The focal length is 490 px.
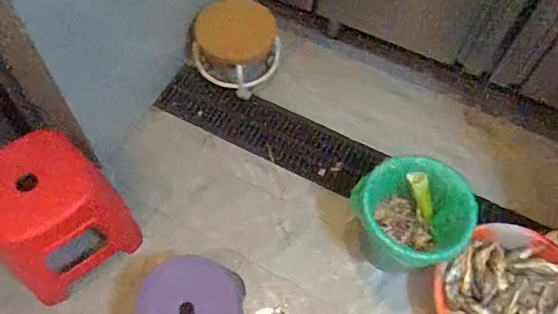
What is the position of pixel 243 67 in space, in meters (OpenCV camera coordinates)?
(-0.117, -0.293, 1.599)

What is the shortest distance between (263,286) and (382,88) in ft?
3.07

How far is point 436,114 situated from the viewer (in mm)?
1913

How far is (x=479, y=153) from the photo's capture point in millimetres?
1881

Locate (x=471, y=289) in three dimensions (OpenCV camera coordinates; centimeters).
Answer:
(50.3, 34.6, 127.6)

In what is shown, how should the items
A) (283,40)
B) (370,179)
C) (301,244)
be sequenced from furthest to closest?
(283,40), (301,244), (370,179)

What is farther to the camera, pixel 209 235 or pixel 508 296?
pixel 209 235

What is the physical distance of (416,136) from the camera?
195.1 centimetres

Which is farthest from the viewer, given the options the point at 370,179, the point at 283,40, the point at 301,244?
the point at 283,40

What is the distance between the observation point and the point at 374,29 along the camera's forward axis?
1805mm

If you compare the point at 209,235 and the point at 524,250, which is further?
the point at 209,235

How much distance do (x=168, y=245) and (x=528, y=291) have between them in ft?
3.37

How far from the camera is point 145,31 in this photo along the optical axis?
4.854 ft

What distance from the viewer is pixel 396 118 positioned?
1.94m

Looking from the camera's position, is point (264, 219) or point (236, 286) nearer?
point (236, 286)

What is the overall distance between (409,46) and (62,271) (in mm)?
1397

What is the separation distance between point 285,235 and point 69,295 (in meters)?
0.65

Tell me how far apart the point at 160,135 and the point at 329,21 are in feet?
2.39

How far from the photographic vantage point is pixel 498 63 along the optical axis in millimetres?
1724

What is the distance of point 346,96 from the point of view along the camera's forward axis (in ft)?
6.26

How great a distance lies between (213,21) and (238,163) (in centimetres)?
47.8

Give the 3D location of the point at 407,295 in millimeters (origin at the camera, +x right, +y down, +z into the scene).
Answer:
(352, 378, 1333)

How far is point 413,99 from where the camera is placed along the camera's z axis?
190.9 cm
